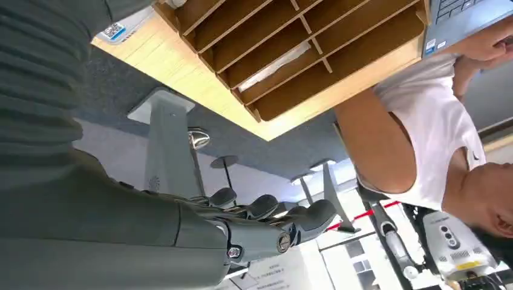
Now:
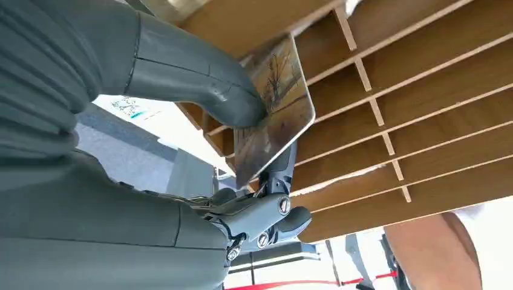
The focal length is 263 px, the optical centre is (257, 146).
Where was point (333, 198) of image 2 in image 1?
[278, 79]
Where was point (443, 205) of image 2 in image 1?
[352, 69]
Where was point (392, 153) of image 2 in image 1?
[309, 31]
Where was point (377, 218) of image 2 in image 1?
[312, 90]
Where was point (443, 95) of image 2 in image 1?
out of view
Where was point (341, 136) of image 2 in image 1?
[273, 23]
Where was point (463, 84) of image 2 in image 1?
out of view
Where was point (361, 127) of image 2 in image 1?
[285, 13]
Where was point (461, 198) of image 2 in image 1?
[363, 62]
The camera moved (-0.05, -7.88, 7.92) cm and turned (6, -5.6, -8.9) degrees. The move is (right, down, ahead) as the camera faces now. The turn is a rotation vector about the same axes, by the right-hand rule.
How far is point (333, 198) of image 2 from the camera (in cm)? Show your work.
Same point in image 1: (278, 79)
Lens distortion: small
With the camera's turn undone = (278, 79) rotated by (-6, 5.6, 8.9) degrees = (311, 113)
Disparity in y = 113 - 198 = -85 px
Pixels from centre = 113 - 146 = -33 px
Depth = (focal length * move down - pixels from centre * move ahead) / disparity = (263 * (-7.88) - (-33) * 7.92) / (-85) = (-2072.44 - (-261.36)) / (-85) = -1811.08 / (-85) = 21.3 cm
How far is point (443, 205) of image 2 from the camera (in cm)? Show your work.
Same point in image 1: (352, 69)
Lens distortion: small
With the camera's turn undone = (352, 69) rotated by (-6, 5.6, 8.9) degrees = (389, 113)
Disparity in y = 113 - 205 = -92 px
Pixels from centre = 113 - 146 = -33 px
Depth = (focal length * move down - pixels from centre * move ahead) / disparity = (263 * (-7.88) - (-33) * 7.92) / (-92) = (-2072.44 - (-261.36)) / (-92) = -1811.08 / (-92) = 19.7 cm
